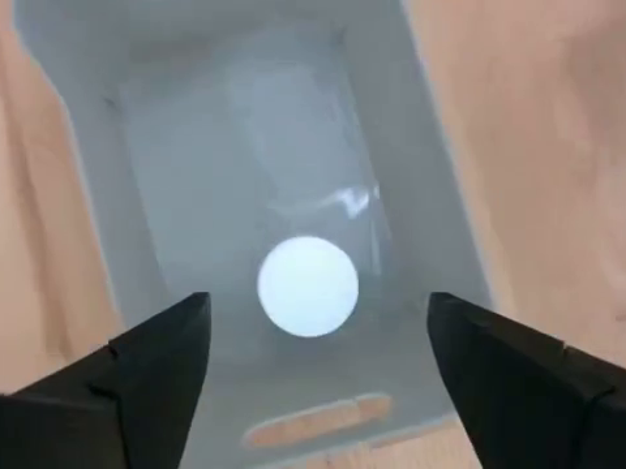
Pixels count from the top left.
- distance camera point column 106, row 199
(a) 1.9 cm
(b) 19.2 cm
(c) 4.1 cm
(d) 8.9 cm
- b
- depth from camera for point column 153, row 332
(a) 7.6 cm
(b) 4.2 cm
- a
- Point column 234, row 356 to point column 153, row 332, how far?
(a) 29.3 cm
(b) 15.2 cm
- b
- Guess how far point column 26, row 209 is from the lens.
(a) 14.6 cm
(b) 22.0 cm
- b
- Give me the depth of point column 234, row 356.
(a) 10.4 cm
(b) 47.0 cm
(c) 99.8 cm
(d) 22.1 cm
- d
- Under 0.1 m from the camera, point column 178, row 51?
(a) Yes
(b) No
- b
